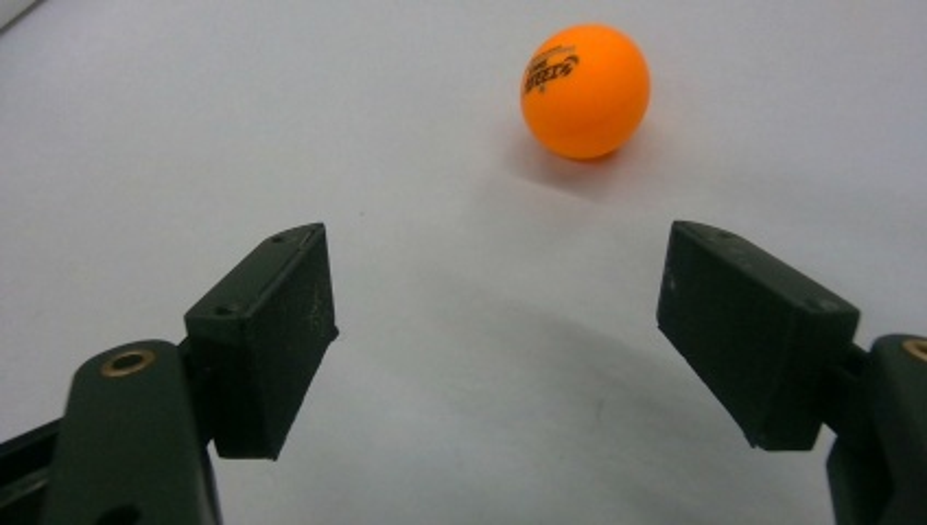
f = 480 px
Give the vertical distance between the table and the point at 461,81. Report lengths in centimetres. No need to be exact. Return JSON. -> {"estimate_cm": 0}
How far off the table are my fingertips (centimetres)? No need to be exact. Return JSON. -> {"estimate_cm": 3}
